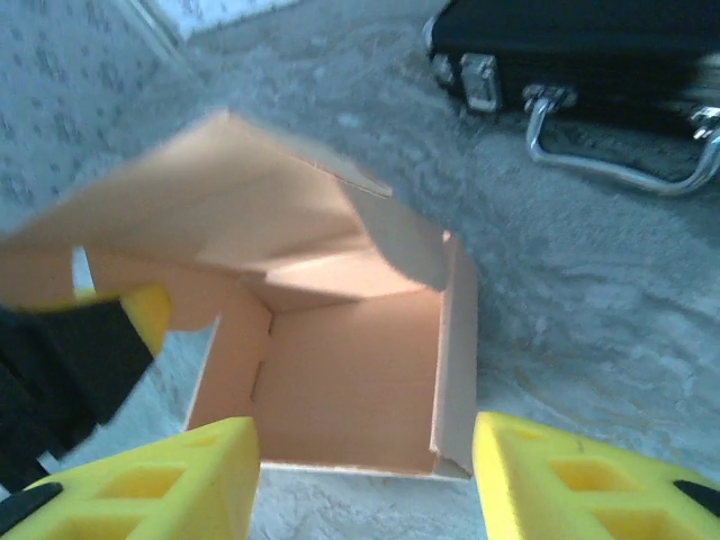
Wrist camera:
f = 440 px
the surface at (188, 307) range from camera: 24.9 centimetres
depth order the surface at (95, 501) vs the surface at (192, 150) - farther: The surface at (192, 150)
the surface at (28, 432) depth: 15.5 centimetres
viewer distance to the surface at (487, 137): 31.7 centimetres
